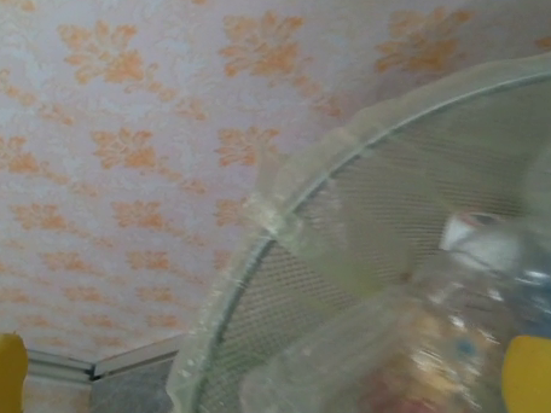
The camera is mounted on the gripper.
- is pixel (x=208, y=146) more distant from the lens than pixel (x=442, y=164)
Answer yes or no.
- Yes.
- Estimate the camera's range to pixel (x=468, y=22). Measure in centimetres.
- Approximately 26.3 centimeters.
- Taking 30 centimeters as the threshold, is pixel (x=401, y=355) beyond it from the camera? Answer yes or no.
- No.
